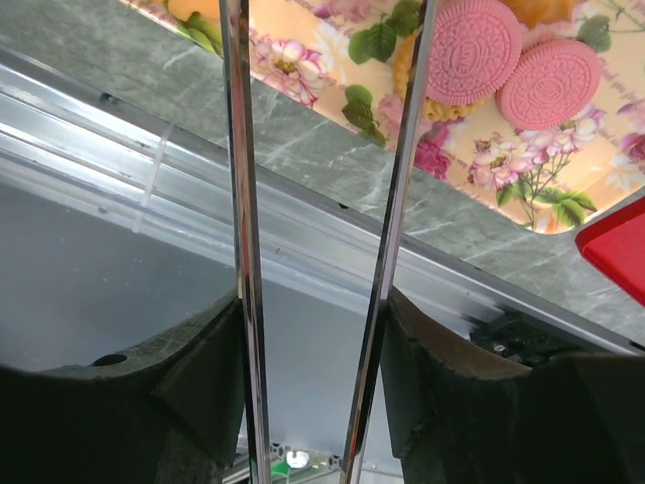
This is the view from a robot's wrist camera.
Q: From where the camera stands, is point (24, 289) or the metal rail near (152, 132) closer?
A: The metal rail near (152, 132)
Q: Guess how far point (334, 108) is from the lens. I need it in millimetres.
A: Approximately 199 millimetres
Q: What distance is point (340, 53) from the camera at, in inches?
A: Approximately 7.4 inches
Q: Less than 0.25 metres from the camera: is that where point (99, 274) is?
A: No
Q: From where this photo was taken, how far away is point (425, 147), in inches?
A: Approximately 8.6 inches
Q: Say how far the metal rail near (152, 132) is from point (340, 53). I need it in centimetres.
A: Approximately 11.7 centimetres
